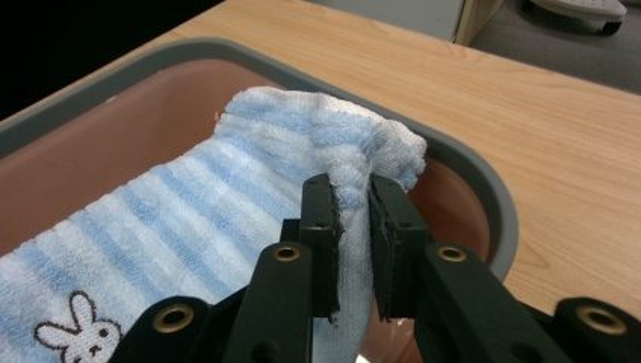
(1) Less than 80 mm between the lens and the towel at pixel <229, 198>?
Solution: No.
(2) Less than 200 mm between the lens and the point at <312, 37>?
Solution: No.
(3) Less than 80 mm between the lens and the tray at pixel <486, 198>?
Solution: No.
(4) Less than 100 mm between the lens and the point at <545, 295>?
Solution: No.
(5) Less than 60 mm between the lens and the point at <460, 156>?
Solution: No.
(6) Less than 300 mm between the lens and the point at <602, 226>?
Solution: Yes.
